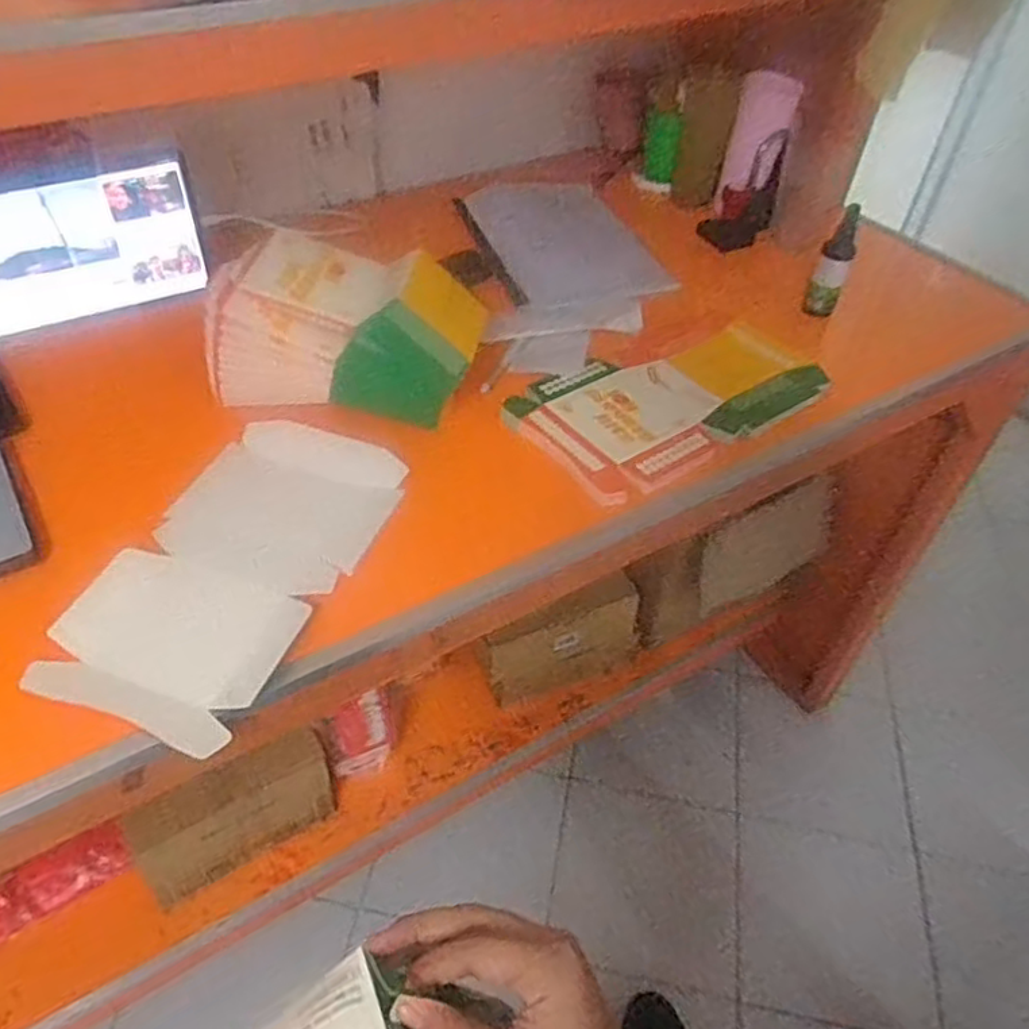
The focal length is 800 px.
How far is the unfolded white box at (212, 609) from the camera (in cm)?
64.7
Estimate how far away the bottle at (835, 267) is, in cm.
87.0
